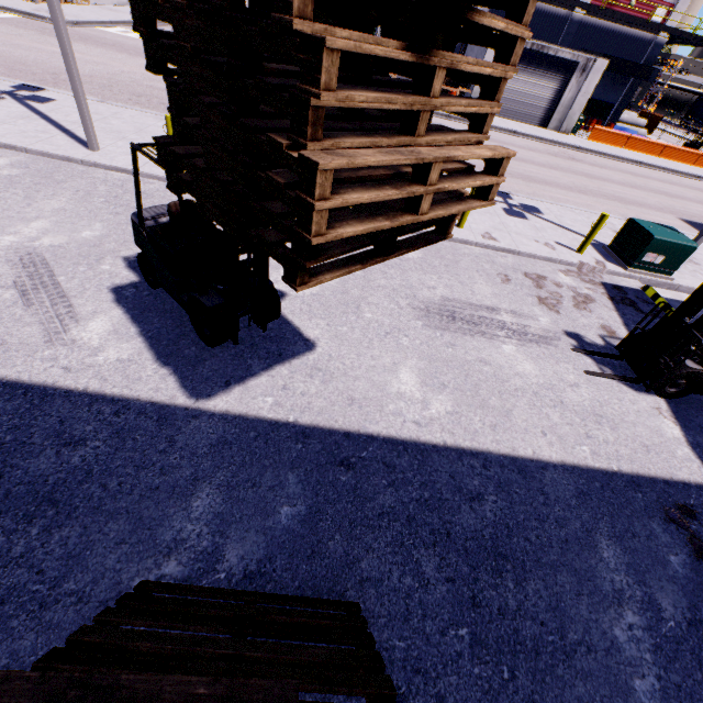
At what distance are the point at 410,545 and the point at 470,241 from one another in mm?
8209

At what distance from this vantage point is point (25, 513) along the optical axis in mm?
3336

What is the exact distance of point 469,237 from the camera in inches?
384

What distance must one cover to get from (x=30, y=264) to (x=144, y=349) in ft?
9.48

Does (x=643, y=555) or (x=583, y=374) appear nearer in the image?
(x=643, y=555)

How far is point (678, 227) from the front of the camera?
15.7 meters

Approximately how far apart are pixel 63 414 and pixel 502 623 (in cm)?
524

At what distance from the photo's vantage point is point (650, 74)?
3142cm

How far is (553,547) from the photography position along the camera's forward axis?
13.3ft

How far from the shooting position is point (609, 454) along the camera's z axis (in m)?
5.25

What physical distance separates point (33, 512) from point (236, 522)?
1.88 metres

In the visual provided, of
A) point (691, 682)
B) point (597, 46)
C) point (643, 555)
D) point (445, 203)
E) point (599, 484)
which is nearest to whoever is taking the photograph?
point (445, 203)

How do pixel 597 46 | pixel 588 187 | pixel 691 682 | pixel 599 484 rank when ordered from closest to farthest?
pixel 691 682 → pixel 599 484 → pixel 588 187 → pixel 597 46

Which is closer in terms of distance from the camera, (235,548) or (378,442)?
(235,548)

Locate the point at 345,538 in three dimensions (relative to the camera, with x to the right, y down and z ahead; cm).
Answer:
(-6, 198, 371)

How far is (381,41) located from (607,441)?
19.9ft

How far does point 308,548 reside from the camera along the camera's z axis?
3.58m

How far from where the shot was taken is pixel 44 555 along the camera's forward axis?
3139 millimetres

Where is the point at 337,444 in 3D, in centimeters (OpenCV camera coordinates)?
(-18, 119, 450)

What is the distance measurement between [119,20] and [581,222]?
3673cm

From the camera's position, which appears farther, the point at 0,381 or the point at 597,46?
the point at 597,46

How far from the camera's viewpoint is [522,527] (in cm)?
417

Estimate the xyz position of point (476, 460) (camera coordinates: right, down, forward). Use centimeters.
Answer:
(167, 147, 472)
